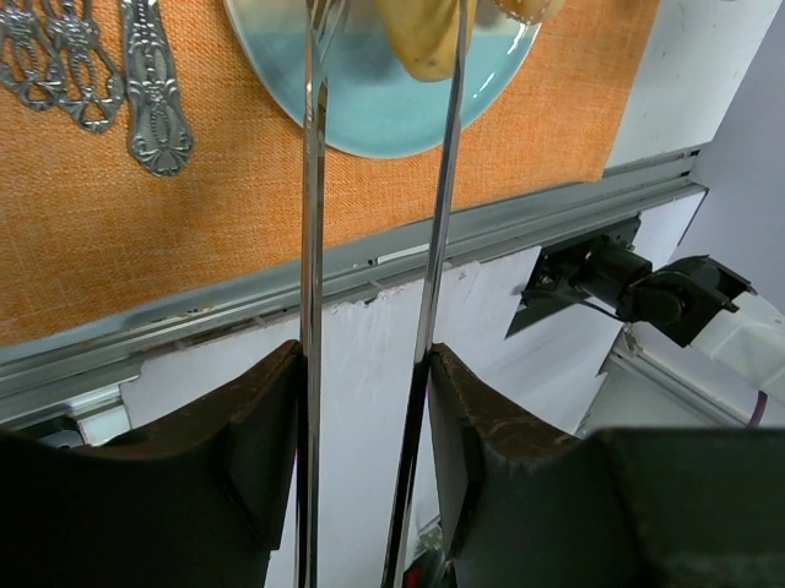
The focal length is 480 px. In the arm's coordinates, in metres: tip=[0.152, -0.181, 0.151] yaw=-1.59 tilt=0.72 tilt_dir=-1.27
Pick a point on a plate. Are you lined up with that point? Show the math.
Plate: at (368, 118)
Where the gripper would land if lowered straight down: (200, 204)
Error right in the image ≈ 0.096 m
Error up in the image ≈ 0.022 m
Image right, in the arm's axes = (cos(yaw), sin(yaw)) = (cos(-1.59), sin(-1.59)) = (-0.019, -1.000)
Image up, in the arm's axes = (-sin(yaw), cos(yaw)) = (1.000, -0.019)
Move = error right · image right + error up · image up = 0.096 · (-0.019, -1.000) + 0.022 · (1.000, -0.019) = (0.020, -0.096) m
Target = tip + move = (0.152, -0.181) + (0.020, -0.096) = (0.172, -0.277) m
Length of the move = √(0.020² + (-0.096)²) = 0.098 m
Lined up (within 0.02 m)? 0.098 ≥ 0.02, so no
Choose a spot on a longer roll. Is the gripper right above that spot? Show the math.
Longer roll: at (423, 31)
Where the gripper would land if lowered straight down: (200, 204)
Error right in the image ≈ 0.090 m
Error up in the image ≈ 0.070 m
Image right, in the arm's axes = (cos(yaw), sin(yaw)) = (cos(-1.59), sin(-1.59)) = (-0.019, -1.000)
Image up, in the arm's axes = (-sin(yaw), cos(yaw)) = (1.000, -0.019)
Move = error right · image right + error up · image up = 0.090 · (-0.019, -1.000) + 0.070 · (1.000, -0.019) = (0.068, -0.091) m
Target = tip + move = (0.152, -0.181) + (0.068, -0.091) = (0.220, -0.272) m
Length of the move = √(0.068² + (-0.091)²) = 0.114 m
Lined up (within 0.02 m)? 0.114 ≥ 0.02, so no
